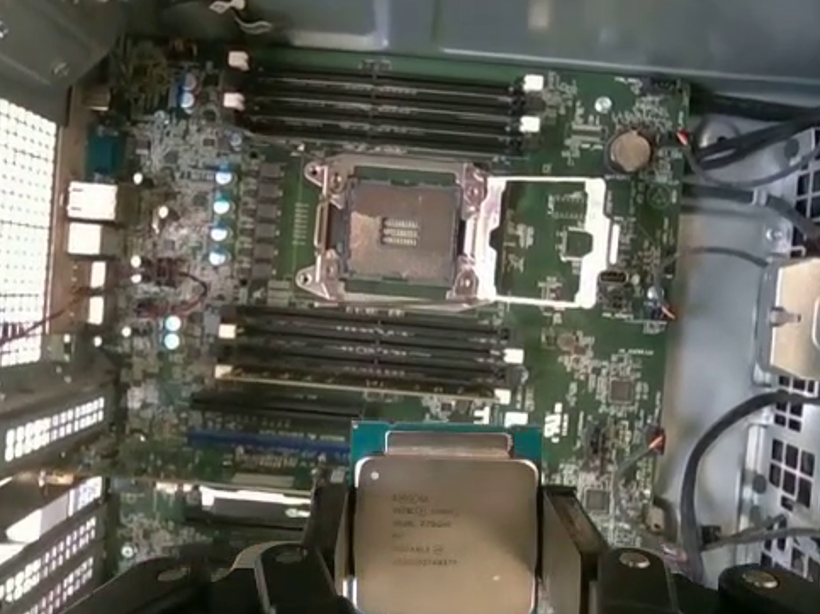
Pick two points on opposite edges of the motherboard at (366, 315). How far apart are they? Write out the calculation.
Physical size: about 28.8 cm
Edge pixels: (116, 300), (668, 334)
Apparent size = sqrt((668 - 116)^2 + (334 - 300)^2) = 553 px
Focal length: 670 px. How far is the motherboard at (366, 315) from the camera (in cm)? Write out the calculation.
Distance = focal length * physical size / apparent size = 670 * 28.8 / 553 = 34.9 cm
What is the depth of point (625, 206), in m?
0.35
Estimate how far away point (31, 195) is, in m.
0.29
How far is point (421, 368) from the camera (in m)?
0.35
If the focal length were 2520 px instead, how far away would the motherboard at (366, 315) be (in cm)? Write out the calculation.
Distance = focal length * physical size / apparent size = 2520 * 28.8 / 553 = 131.2 cm
